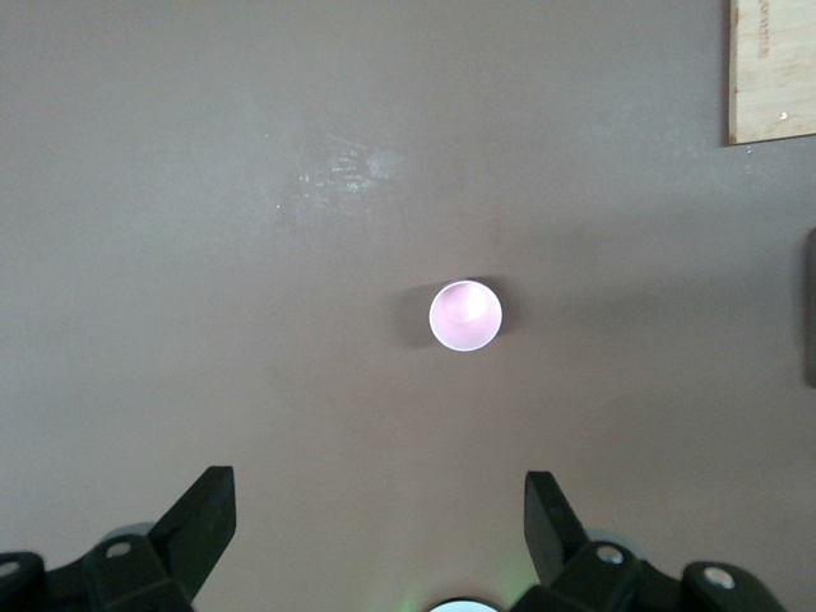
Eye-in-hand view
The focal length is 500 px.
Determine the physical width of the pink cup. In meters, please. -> 0.083
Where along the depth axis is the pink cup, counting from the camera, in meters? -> 0.597
